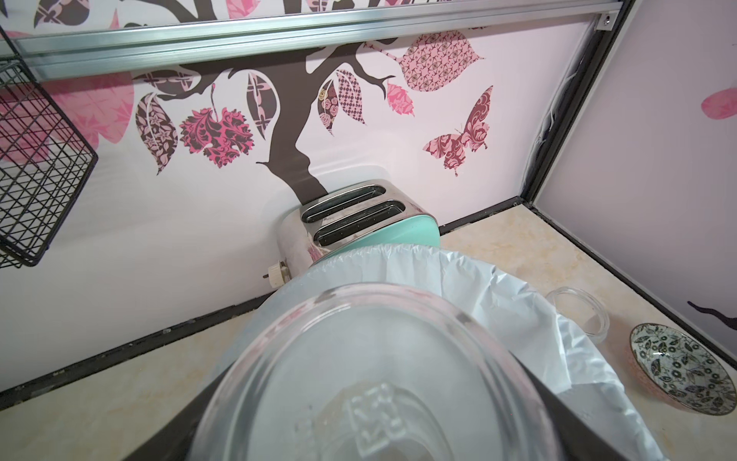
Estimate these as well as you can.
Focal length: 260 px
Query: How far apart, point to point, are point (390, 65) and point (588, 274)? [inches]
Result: 22.1 inches
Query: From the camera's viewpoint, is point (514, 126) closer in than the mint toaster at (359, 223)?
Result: nope
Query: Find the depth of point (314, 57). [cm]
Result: 35.1 centimetres
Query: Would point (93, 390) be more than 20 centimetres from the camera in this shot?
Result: yep
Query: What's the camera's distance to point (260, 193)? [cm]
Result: 42.8 centimetres
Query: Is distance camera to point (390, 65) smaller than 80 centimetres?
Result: yep
